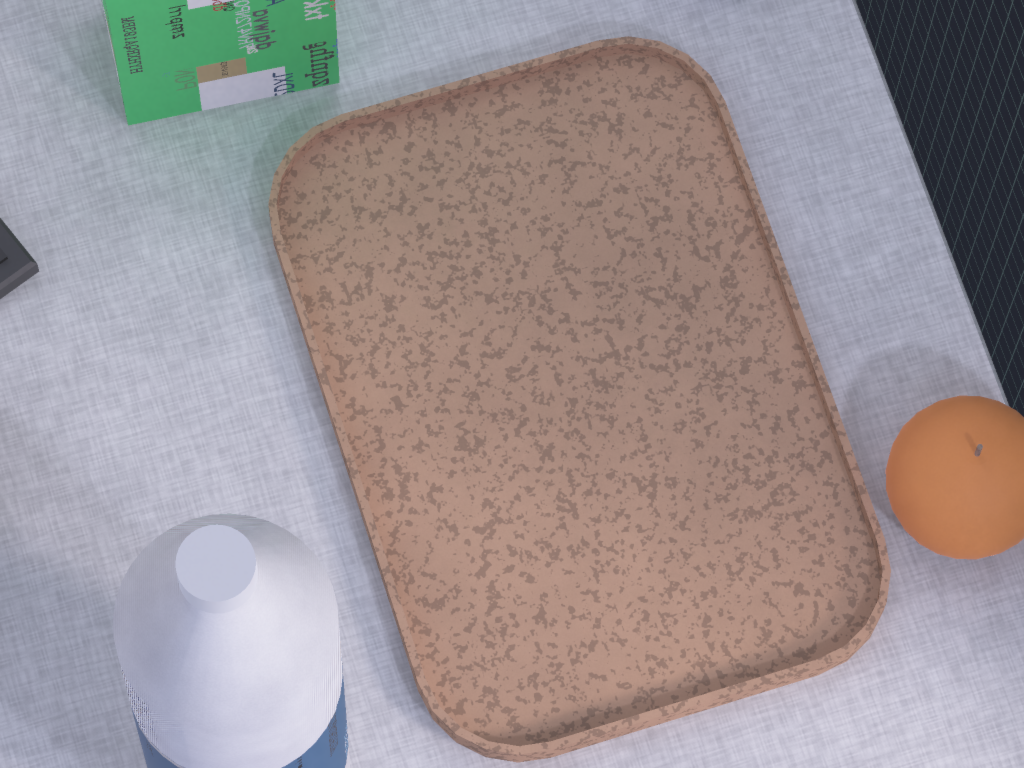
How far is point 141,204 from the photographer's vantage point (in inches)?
76.85

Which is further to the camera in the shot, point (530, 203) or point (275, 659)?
point (530, 203)

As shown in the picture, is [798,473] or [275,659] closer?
[275,659]

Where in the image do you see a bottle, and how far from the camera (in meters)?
[232, 649], 1.601 meters

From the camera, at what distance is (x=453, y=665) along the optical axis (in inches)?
73.97

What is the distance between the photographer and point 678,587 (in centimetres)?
189.3

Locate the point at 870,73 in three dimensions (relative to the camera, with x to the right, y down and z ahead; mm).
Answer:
(168, -146, 1980)

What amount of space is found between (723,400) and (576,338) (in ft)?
0.240

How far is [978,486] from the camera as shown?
6.053 feet

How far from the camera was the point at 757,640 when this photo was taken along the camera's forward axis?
1885 mm

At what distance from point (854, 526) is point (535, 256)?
193 millimetres

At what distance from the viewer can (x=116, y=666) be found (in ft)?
6.165

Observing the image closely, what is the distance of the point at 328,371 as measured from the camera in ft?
6.311

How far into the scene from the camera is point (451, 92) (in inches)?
77.18

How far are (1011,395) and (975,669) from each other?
69.5cm

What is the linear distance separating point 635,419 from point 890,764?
19.5 cm

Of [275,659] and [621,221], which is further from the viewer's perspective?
[621,221]

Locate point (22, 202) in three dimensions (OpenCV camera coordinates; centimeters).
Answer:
(-22.7, -8.4, 195.1)
